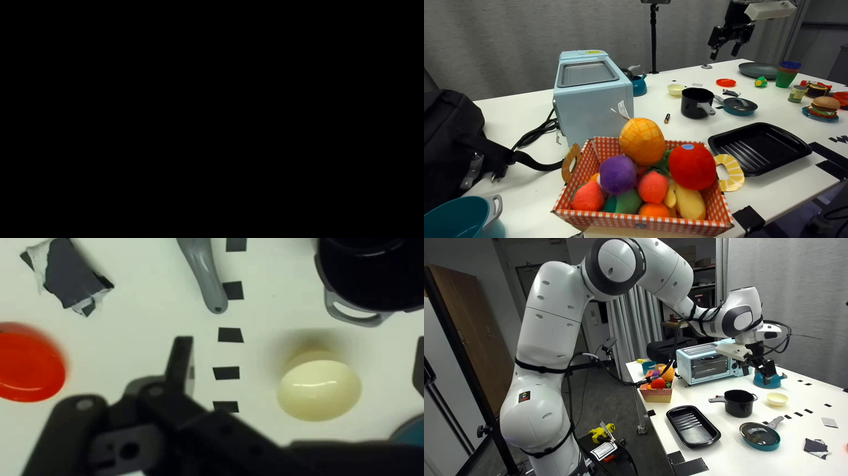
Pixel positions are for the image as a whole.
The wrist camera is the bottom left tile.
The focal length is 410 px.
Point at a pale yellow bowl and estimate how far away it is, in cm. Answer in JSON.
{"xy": [319, 391], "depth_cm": 42.9}
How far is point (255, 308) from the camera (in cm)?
39.0
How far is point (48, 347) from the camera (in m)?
0.42
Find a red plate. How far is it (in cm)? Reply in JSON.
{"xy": [15, 366], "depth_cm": 42.4}
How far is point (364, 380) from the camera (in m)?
0.44
